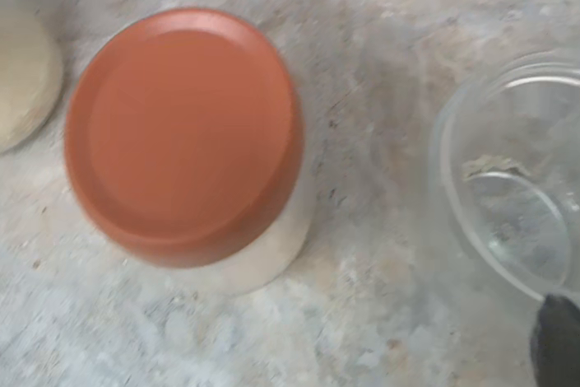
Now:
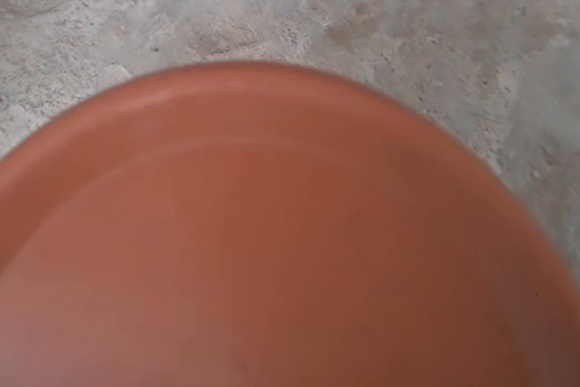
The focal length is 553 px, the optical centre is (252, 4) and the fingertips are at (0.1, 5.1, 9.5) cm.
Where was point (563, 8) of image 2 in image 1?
out of view
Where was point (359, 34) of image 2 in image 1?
[277, 24]
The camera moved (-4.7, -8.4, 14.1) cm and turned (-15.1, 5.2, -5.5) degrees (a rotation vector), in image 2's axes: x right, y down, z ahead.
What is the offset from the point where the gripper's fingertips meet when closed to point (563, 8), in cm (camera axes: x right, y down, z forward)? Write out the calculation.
Match in image 1: out of view, so can't triangulate
Depth ≈ 18.2 cm
Right of the camera = (x − centre x) × depth / focal length = (563 − 252) × 18.2 / 553 = 10.2 cm
Down from the camera = (y − centre y) × depth / focal length = (8 − 4) × 18.2 / 553 = 0.1 cm
Offset = (right, down, depth) − fingertips = (10.2, 0.1, 18.2) − (0.1, 5.1, 9.5) = (10.1, -5.0, 8.7) cm
Between the fingers? no
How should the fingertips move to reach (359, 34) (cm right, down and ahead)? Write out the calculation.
Match in image 1: (277, 24)
Lens distortion: small
Without the rotation = (277, 24) rotated by (15.1, -5.2, 5.5) degrees = (232, -124)
Disparity in y = -124 − 34 = -158 px
Pixels from centre = -124 − 4 = -128 px
Depth = (focal length × move down − pixels from centre × move ahead) / disparity = (553 × (-8.4) − (-128) × 14.1) / (-158) = (-4645.2 − (-1804.8)) / (-158) = -2840.4 / (-158) = 18.0 cm
Right of the camera = (x − centre x) × depth / focal length = (359 − 252) × 18.0 / 553 = 3.5 cm
Down from the camera = (y − centre y) × depth / focal length = (34 − 4) × 18.0 / 553 = 1.0 cm
Offset = (right, down, depth) − fingertips = (3.5, 1.0, 18.0) − (0.1, 5.1, 9.5) = (3.4, -4.1, 8.5) cm
Between the fingers? no
